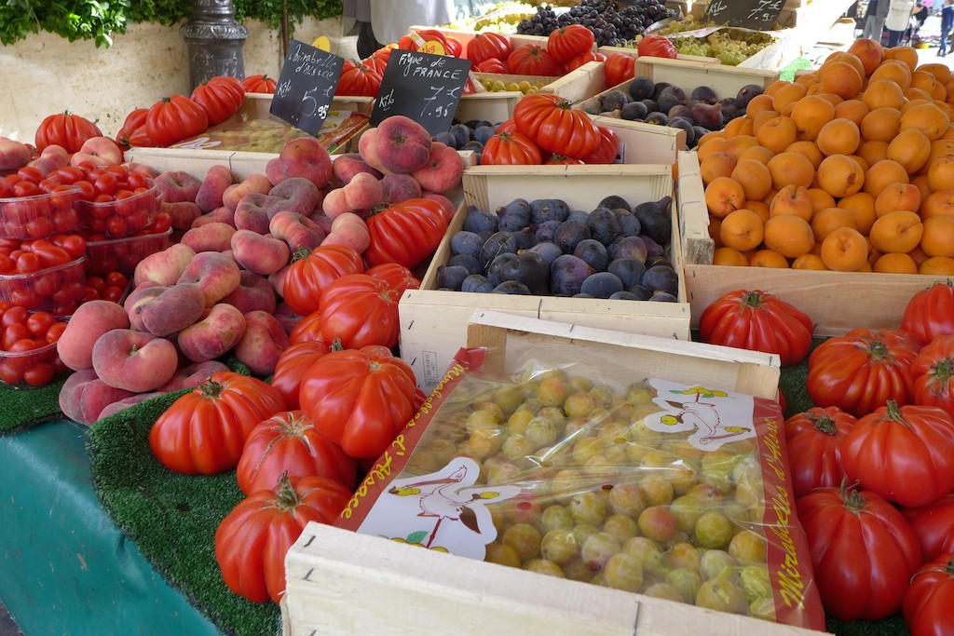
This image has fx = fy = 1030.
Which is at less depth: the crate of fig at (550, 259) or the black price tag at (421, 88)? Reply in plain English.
Going with the crate of fig.
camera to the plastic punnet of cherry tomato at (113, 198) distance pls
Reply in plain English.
Estimated at 43.7 in.
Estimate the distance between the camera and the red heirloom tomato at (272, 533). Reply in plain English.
Estimated at 30.5 in.
